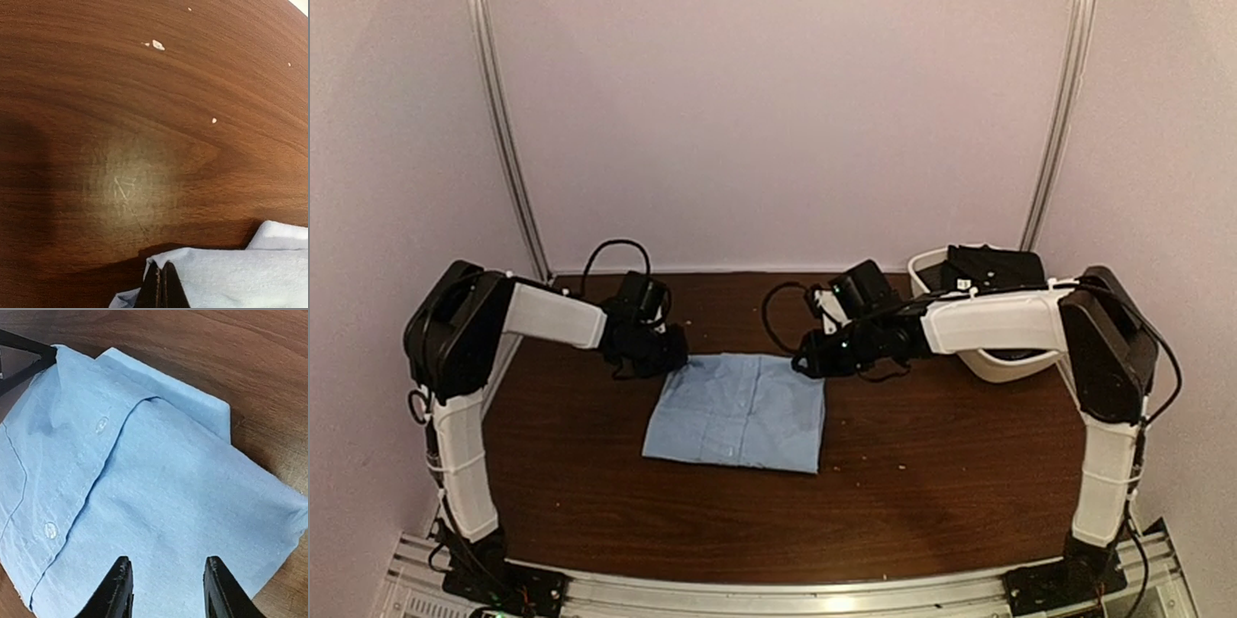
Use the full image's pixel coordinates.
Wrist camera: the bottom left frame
### Does the light blue shirt at [144, 500] lie closer than 1 in to the tips of the claw?
[A] No
[B] Yes
A

